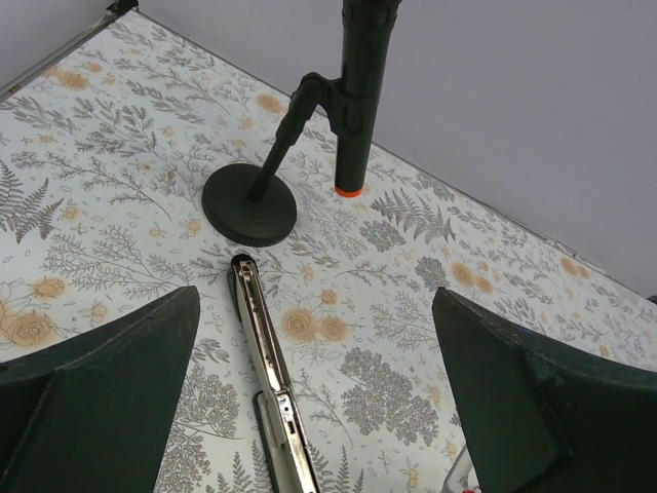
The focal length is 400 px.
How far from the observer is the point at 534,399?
0.266ft

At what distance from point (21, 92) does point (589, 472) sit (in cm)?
56.2

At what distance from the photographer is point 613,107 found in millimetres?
578

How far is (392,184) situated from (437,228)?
0.10 m

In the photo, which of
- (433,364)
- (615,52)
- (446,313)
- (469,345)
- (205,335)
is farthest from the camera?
(615,52)

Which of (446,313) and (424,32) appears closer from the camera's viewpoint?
(446,313)

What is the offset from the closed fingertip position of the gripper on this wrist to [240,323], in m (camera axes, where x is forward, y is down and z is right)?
(0.255, 0.055, -0.079)

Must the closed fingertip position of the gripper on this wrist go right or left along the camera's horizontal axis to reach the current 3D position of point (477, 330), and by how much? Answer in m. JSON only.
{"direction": "right", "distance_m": 0.044}

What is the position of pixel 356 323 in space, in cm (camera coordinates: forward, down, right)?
(46.7, 8.4, 4.2)

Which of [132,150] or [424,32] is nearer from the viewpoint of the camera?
[132,150]

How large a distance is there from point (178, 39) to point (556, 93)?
0.56 metres

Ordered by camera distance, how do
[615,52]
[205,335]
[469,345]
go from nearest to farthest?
[469,345] → [205,335] → [615,52]

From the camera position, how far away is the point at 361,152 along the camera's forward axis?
0.40 meters

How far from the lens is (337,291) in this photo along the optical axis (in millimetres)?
478

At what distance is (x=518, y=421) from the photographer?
0.287 ft

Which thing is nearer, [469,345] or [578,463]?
[578,463]

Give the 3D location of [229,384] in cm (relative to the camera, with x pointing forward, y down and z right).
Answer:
(36.8, 12.3, -8.3)

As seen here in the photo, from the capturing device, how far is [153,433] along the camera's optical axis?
11.0cm

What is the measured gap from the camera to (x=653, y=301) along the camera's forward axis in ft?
2.79

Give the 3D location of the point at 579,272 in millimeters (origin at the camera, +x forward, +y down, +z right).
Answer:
(751, 42, 488)

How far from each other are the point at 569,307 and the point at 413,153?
1.220ft

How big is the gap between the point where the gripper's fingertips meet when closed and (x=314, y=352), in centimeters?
28.8

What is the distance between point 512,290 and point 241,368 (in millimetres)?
456

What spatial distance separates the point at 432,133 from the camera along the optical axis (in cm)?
66.6

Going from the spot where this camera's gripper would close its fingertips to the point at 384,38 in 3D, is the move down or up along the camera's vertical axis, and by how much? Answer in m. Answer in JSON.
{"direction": "up", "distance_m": 0.181}

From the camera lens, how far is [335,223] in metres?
0.54

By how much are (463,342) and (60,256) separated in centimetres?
37.0
